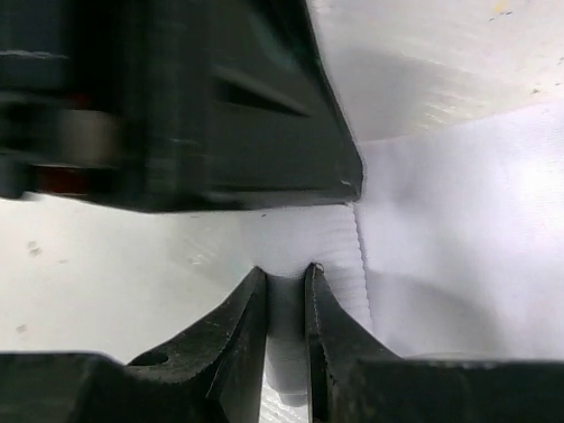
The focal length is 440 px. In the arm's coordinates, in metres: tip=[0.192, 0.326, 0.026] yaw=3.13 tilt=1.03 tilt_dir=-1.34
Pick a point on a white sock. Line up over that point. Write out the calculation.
White sock: at (496, 240)
Going straight down, the gripper lands at: (294, 280)
Gap right in the picture ≈ 0.066 m
Gap up in the picture ≈ 0.013 m
Picture right, in the arm's axes = (cos(yaw), sin(yaw)) = (cos(3.13), sin(3.13)) = (-1.000, 0.012)
Picture up, in the arm's axes = (-sin(yaw), cos(yaw)) = (-0.012, -1.000)
Move = gap right × picture right + gap up × picture up = 0.066 × (-1.000, 0.012) + 0.013 × (-0.012, -1.000) = (-0.066, -0.012) m
Target = tip + move = (0.192, 0.326) + (-0.066, -0.012) = (0.126, 0.314) m
Length of the move = √((-0.066)² + (-0.012)²) = 0.067 m
Already lined up (within 0.02 m)? 0.067 ≥ 0.02, so no
